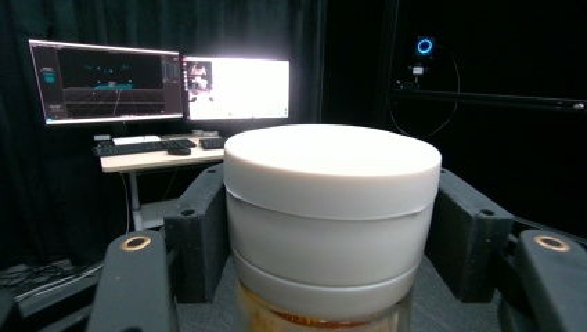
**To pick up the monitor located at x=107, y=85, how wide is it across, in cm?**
38.3 centimeters.

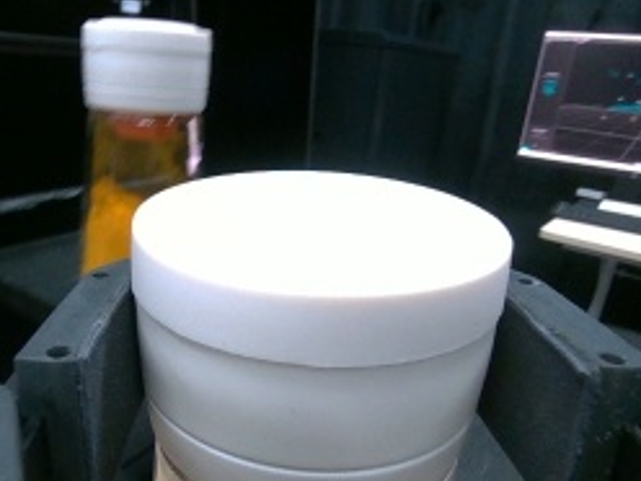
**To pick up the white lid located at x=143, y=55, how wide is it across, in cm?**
5.2 centimeters.

